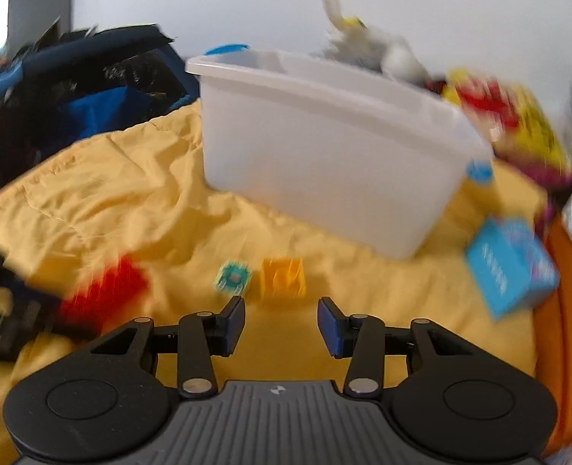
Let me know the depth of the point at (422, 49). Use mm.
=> Its depth is about 506 mm.
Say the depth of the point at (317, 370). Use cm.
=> Its depth is about 17.5 cm.
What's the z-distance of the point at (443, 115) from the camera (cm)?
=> Depth: 28.4 cm.
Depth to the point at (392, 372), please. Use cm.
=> Maybe 17.2 cm.
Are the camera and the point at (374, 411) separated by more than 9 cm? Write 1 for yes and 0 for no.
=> 0
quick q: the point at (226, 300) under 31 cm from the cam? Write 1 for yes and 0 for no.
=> 1
